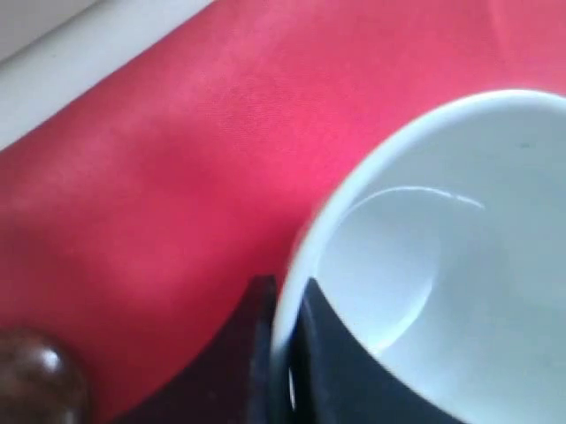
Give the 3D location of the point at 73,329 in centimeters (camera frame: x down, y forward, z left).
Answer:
(4.4, 14.0, 6.6)

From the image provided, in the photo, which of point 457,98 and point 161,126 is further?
point 457,98

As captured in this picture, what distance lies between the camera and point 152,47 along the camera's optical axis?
0.456 ft

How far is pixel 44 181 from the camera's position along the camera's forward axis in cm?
13.1

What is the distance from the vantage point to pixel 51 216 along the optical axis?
0.132 metres

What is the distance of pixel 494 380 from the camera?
0.491ft

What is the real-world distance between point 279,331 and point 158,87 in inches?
3.37

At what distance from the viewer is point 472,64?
16.9 centimetres

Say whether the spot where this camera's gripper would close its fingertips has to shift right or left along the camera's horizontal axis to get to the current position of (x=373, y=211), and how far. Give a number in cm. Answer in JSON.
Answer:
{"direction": "right", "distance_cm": 3.1}

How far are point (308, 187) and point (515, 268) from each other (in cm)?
7.7

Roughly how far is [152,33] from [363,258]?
0.347 feet

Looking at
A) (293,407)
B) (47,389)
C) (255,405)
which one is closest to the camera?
(255,405)

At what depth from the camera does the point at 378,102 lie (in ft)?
0.531

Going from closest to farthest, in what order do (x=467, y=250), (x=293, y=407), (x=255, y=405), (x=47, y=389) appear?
1. (x=255, y=405)
2. (x=293, y=407)
3. (x=47, y=389)
4. (x=467, y=250)

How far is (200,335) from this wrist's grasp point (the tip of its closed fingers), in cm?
4.7

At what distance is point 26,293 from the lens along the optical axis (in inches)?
5.30

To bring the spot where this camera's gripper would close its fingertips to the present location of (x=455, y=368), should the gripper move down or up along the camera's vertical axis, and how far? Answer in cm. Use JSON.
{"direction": "down", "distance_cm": 3.0}

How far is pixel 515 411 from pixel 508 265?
47mm

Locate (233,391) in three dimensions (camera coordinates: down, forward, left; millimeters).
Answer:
(30, 66, 7)

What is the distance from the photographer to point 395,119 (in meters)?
0.163

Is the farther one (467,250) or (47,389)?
(467,250)

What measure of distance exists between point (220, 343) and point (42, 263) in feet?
0.264

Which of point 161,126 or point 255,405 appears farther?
point 161,126

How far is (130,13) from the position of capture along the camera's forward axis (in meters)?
0.145

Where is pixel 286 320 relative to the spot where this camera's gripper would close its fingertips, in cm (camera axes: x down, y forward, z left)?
(-0.4, -2.5, 0.0)

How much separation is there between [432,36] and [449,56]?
10mm

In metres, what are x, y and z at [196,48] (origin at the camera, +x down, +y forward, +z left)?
(-0.047, 0.143, 0.028)
